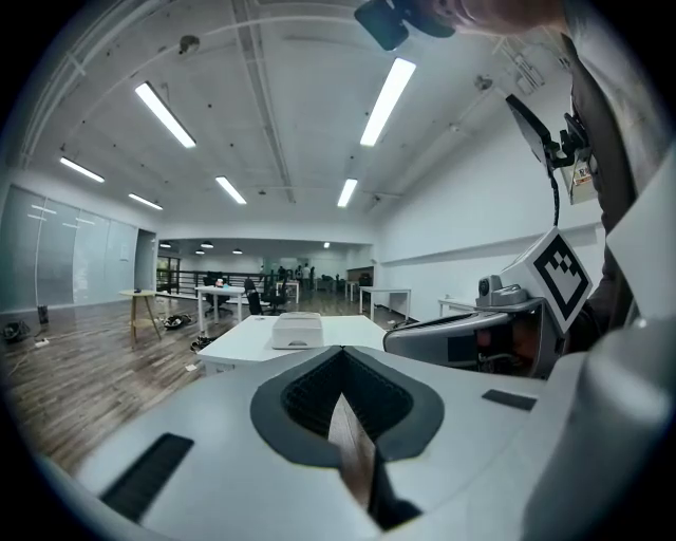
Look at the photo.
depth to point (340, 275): 5.69 meters.
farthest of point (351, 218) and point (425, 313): Point (351, 218).
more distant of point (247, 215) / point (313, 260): Point (313, 260).
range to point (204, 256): 4.63 meters.
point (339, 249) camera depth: 5.72 meters.
